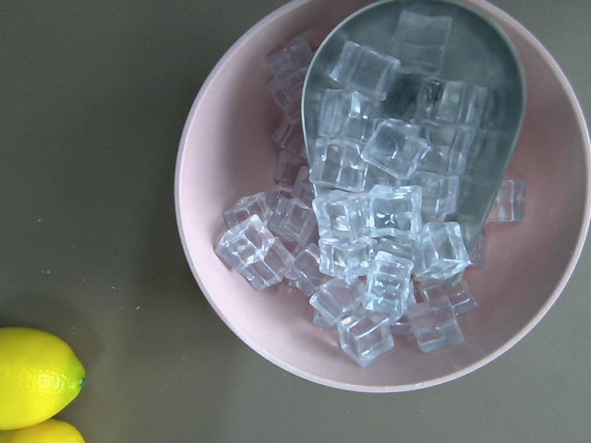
- Report the depth value at the lemon at (32, 373). Report lengths in mm. Answer in JSON.
- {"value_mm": 285}
- What's the spatial distance between the lemon at (32, 373) and the metal scoop at (499, 74)? Report lengths in mm. Answer in JSON.
- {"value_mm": 330}
- How far is the metal scoop at (499, 74) from me, looking through this camera? Report lengths in mm. Answer in JSON.
- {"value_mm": 190}
- Camera distance of point (548, 302)? Report lengths in mm. Answer in JSON.
- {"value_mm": 215}
- Report the depth value at point (150, 232). Report lengths in mm. Answer in JSON.
- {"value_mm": 320}
